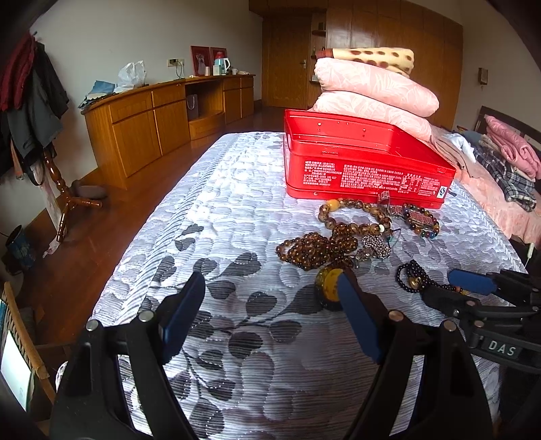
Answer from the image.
(1) Is point (241, 102) nearer the camera than point (109, 175) is?
A: Yes B: No
Solution: B
(2) Which is further off, point (318, 248) or point (198, 360)?
A: point (318, 248) B: point (198, 360)
Solution: A
(3) the depth at point (156, 147)?
A: 2258 mm B: 817 mm C: 3756 mm D: 1358 mm
Solution: D
(4) Compared with point (262, 335), is point (411, 113) closer to the camera?
A: Yes B: No
Solution: B
(5) how far apart point (156, 147) and point (262, 335)
A: 1659 mm B: 2583 mm C: 4023 mm
Solution: A
(6) how far between point (109, 175) and point (241, 102)
A: 420 mm B: 3798 mm C: 1823 mm D: 875 mm
Solution: C
